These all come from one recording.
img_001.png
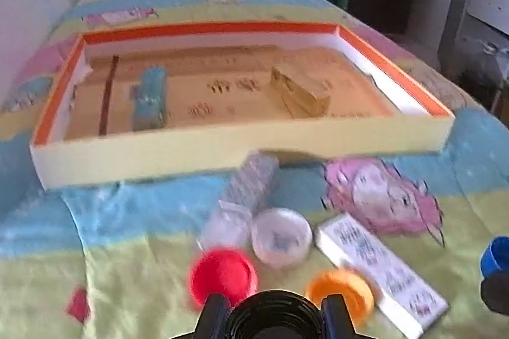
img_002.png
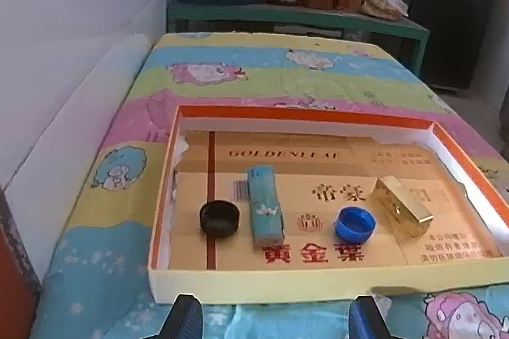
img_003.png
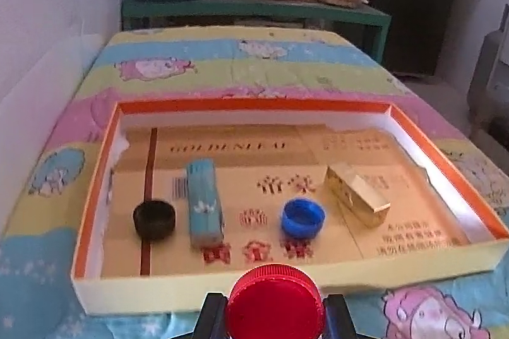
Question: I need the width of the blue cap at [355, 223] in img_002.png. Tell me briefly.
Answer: Edge to edge, the blue cap at [355, 223] in img_002.png spans 1.2 inches.

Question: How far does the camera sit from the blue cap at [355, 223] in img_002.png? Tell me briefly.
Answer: Looking through the camera, the blue cap at [355, 223] in img_002.png is about 12.3 inches away.

